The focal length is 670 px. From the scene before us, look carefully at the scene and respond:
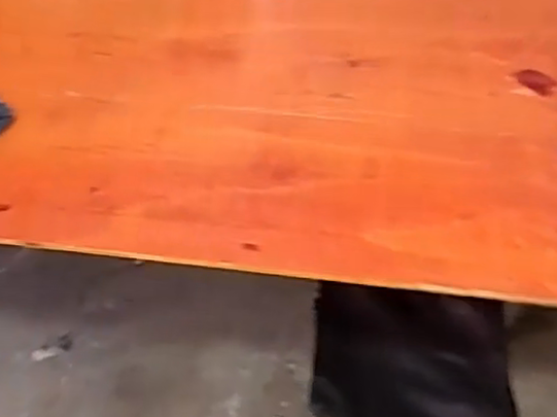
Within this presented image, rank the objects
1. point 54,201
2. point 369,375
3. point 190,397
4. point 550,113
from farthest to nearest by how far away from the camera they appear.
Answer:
point 190,397, point 369,375, point 550,113, point 54,201

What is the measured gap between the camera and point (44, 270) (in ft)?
4.586

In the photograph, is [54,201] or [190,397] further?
[190,397]

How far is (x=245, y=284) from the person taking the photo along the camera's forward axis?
4.445 feet

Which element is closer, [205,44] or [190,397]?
[205,44]

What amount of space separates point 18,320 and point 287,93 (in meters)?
0.834

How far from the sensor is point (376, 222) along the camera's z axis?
0.791 meters

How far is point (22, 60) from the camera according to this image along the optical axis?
34.09 inches

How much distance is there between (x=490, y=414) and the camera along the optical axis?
3.497ft

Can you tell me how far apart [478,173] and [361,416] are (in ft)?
1.482

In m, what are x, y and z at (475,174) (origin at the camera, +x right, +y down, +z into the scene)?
(0.234, -0.044, 0.812)

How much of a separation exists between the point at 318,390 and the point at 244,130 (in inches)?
18.51

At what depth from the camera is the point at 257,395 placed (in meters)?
1.334

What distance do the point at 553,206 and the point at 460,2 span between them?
32.0 cm

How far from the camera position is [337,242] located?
30.44 inches

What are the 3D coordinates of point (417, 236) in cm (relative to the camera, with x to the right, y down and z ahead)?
(15.7, 2.8, 78.1)

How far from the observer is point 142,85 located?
85.5cm

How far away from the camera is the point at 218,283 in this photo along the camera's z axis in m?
1.349

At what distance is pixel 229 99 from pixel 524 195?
1.220 ft

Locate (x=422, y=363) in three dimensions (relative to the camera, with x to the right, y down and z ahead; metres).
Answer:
(0.221, 0.235, 1.088)

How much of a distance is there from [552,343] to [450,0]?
0.731 metres

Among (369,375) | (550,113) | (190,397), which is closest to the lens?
(550,113)
